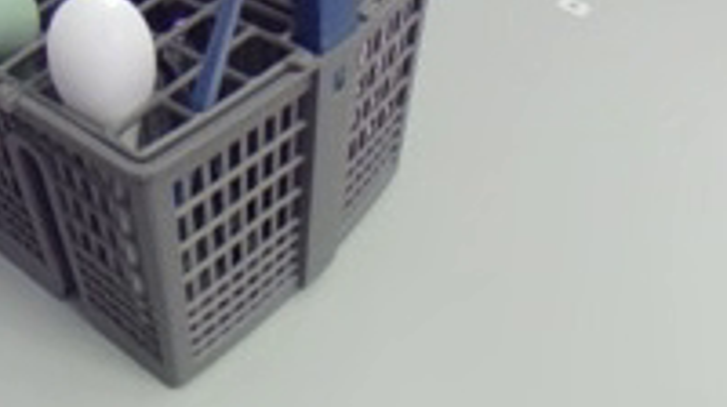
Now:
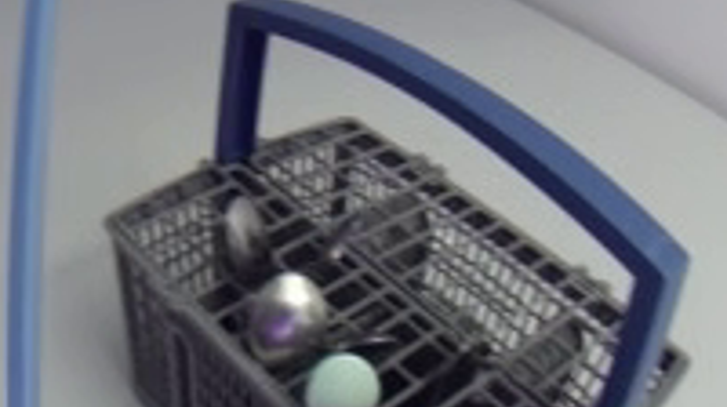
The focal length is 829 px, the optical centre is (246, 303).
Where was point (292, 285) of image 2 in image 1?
out of view
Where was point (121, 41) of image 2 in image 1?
out of view
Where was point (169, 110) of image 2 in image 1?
out of view
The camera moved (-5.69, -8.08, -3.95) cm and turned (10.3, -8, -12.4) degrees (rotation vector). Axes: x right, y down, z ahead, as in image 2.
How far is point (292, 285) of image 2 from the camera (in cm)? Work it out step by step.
Same point in image 1: out of view, so can't triangulate
Estimated depth ≈ 28.9 cm
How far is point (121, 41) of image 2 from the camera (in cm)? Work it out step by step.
Same point in image 1: out of view, so can't triangulate
Estimated depth ≈ 73.7 cm
